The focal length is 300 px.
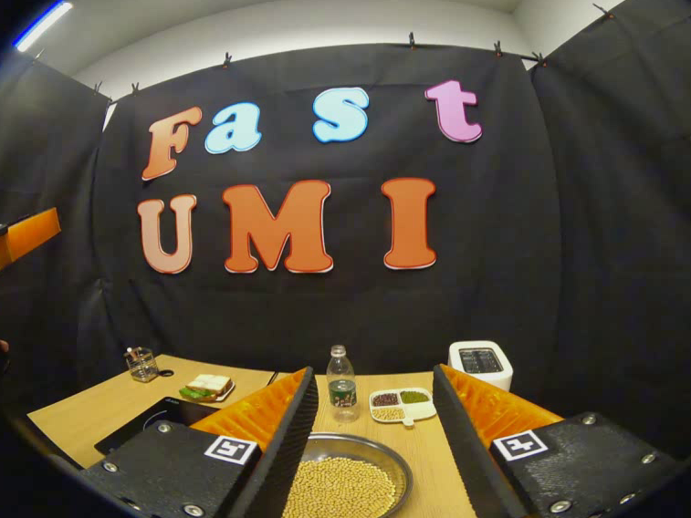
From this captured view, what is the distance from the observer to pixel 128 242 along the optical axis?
0.877 m

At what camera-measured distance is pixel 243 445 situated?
0.064 m

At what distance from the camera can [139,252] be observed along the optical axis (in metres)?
0.881

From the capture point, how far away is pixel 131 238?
878 mm

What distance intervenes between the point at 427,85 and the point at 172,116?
91.9cm

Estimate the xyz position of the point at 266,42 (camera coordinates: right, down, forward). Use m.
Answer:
(-0.322, -0.954, 0.850)

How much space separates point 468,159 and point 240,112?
74.9cm

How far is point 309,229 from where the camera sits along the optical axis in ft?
2.776

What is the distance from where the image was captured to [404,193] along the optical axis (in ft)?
2.675

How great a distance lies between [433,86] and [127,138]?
116.6 centimetres

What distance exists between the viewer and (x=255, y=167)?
0.853 meters

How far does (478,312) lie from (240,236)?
2.498ft

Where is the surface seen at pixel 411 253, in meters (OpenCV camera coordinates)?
(0.184, -0.018, 0.828)

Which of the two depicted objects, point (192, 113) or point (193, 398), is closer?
point (193, 398)

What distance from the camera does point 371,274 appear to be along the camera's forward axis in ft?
2.776

